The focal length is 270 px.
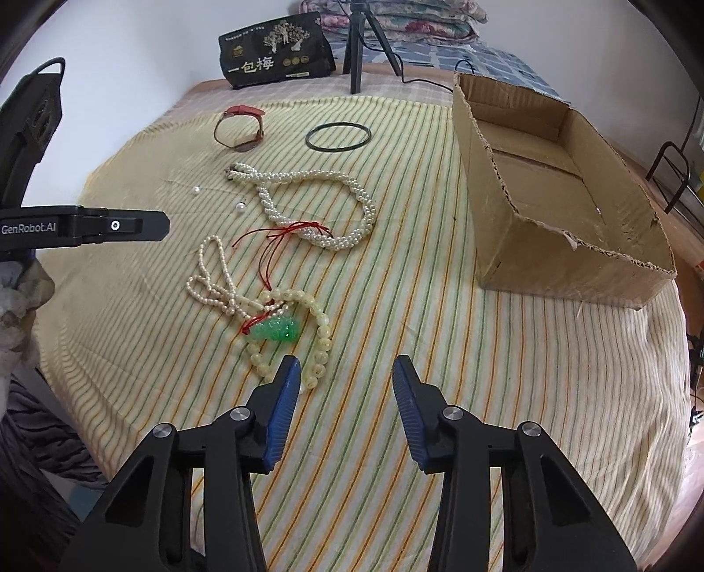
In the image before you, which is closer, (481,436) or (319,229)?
(481,436)

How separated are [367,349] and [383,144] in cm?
20.3

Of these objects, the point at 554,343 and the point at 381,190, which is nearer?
the point at 554,343

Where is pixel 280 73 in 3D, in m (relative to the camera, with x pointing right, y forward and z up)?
(-0.130, 0.391, 0.429)

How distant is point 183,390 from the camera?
0.462ft

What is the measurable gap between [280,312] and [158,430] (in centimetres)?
10.6

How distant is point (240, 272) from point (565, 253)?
0.649ft

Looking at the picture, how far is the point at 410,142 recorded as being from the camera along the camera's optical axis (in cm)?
23.6

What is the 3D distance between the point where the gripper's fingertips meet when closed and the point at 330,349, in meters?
0.021

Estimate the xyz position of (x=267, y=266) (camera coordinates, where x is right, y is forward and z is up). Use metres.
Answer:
(-0.052, 0.176, 0.017)

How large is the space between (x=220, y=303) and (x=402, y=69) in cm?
51.9

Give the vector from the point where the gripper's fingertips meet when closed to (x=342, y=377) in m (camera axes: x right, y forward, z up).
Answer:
(-0.003, 0.009, -0.008)

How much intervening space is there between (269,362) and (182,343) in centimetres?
6.7

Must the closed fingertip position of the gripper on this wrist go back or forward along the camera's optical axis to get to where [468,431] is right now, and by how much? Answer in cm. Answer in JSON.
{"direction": "back", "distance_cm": 6.4}

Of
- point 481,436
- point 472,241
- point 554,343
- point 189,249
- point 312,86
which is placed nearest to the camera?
point 481,436

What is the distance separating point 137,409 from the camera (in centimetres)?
13.4

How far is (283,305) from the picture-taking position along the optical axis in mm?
163

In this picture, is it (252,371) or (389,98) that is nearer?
(252,371)

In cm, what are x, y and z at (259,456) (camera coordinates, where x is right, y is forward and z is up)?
(-2.4, 6.2, -4.5)

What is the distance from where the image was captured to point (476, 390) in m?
0.126

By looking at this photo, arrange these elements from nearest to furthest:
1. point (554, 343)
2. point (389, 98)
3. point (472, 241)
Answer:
point (554, 343)
point (472, 241)
point (389, 98)

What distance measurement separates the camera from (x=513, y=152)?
21.7cm

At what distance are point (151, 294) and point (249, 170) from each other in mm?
145

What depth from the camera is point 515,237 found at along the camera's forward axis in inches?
4.30

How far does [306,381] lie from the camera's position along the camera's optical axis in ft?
0.451

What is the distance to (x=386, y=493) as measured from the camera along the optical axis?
10.6 centimetres

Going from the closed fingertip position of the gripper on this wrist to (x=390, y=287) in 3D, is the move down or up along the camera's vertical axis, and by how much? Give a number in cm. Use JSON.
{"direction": "up", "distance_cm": 4.0}
